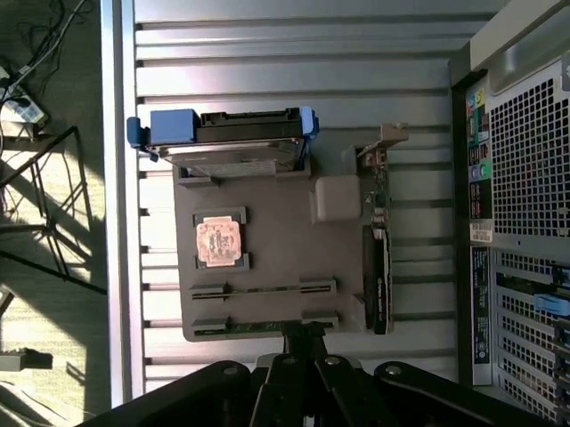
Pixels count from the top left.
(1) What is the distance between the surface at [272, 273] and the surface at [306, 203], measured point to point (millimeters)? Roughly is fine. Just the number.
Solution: 81
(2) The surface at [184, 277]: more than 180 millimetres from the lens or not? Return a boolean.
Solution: true
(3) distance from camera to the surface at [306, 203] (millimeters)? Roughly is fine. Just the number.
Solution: 363
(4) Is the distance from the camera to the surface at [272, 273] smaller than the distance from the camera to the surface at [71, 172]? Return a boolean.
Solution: true
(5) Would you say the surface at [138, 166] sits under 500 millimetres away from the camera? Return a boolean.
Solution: true
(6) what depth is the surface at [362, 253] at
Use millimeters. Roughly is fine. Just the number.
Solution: 361
